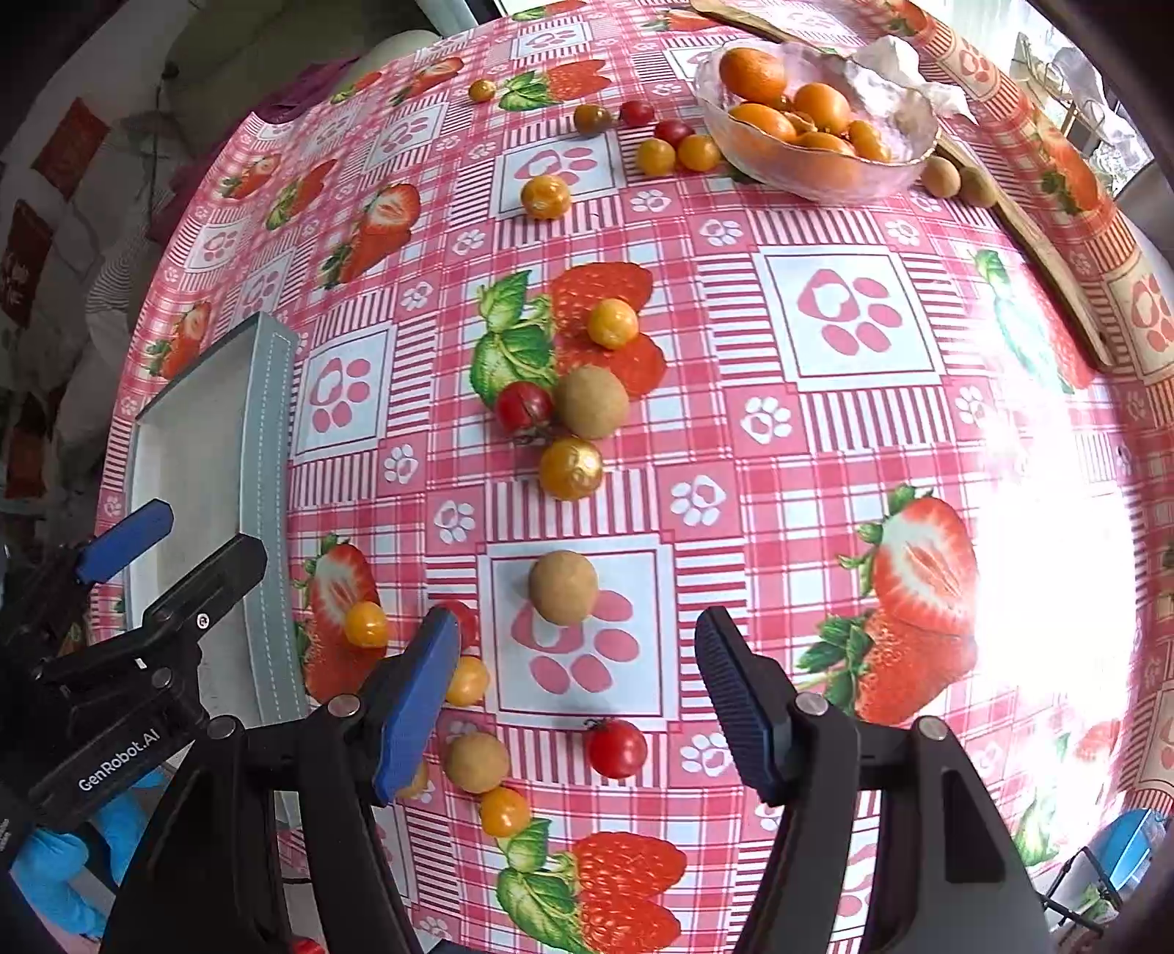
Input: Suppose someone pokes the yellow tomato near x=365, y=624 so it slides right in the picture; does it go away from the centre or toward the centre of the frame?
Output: Toward the centre.
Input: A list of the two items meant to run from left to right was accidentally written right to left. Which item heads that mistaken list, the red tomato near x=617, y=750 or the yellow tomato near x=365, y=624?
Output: The red tomato.
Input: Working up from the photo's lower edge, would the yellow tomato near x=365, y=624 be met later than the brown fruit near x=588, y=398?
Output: No.
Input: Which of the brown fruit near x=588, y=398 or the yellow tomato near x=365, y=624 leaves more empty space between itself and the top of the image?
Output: The yellow tomato.
